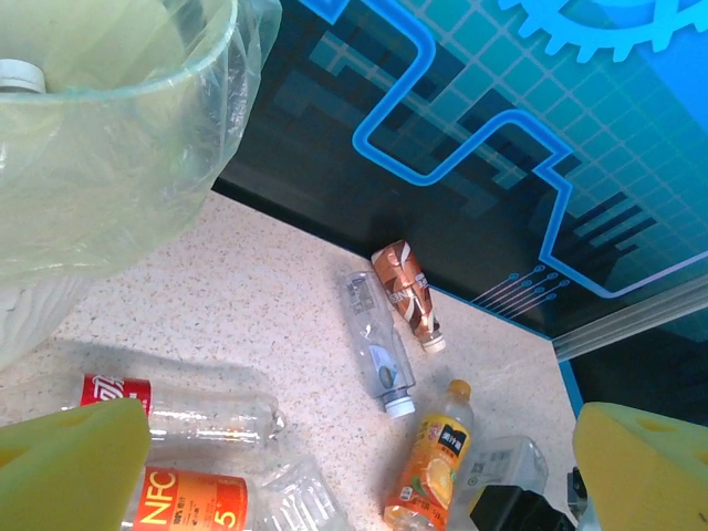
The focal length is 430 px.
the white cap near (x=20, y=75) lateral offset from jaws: left: 9.3 in
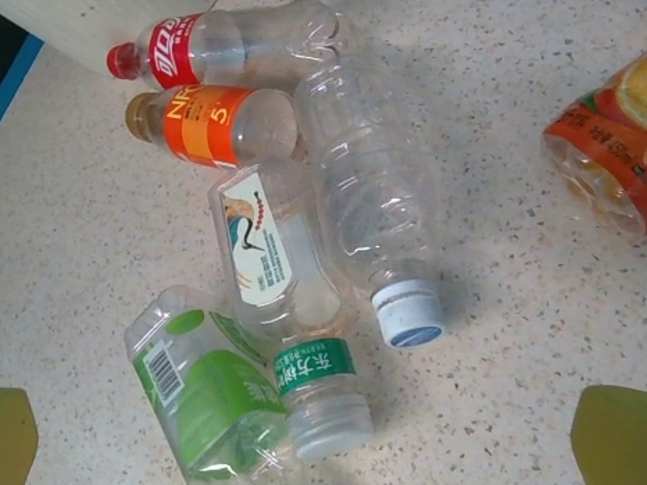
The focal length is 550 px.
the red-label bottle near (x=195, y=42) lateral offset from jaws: left: 2.9 in
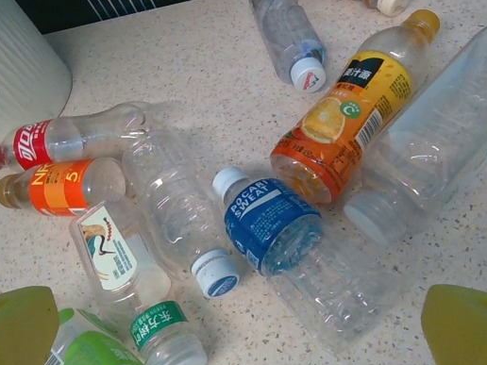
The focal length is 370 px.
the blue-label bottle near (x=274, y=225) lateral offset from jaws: right: 1.0 in
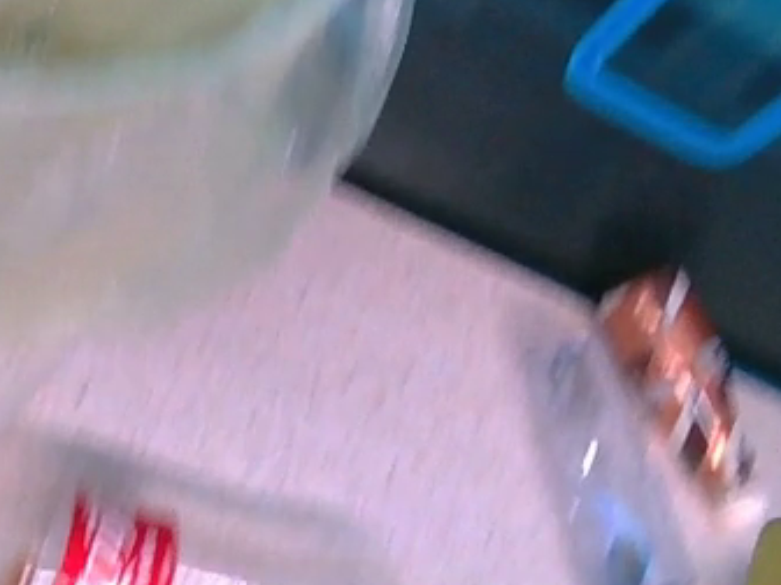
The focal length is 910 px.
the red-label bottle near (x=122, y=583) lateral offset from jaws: left: 2.7 in
